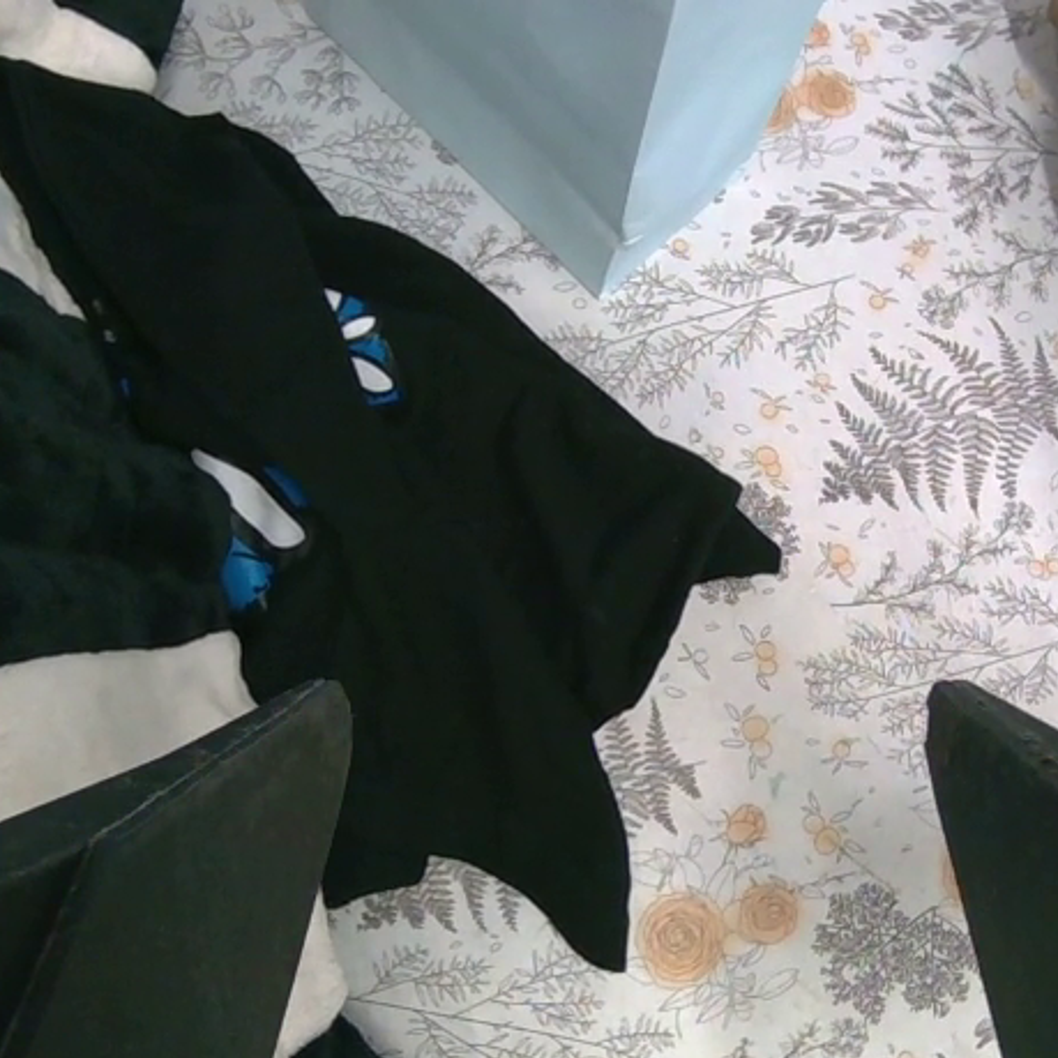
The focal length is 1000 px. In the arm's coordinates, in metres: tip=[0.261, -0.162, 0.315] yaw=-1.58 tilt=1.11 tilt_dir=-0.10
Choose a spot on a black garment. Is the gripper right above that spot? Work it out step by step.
Black garment: pixel (519, 535)
Going straight down, the gripper lands at: (526, 753)
Error right in the picture ~ -0.006 m
Error up in the picture ~ 0.092 m
Picture right, in the arm's axes = (cos(yaw), sin(yaw)) = (cos(-1.58), sin(-1.58)) = (-0.009, -1.000)
Picture up, in the arm's axes = (-sin(yaw), cos(yaw)) = (1.000, -0.009)
Move = error right * picture right + error up * picture up = -0.006 * (-0.009, -1.000) + 0.092 * (1.000, -0.009) = (0.092, 0.005) m
New position = tip + move = (0.261, -0.162) + (0.092, 0.005) = (0.353, -0.157) m
Length of the move = sqrt(0.092**2 + 0.005**2) = 0.092 m
Lined up (within 0.02 m)? 0.092 >= 0.02, so no
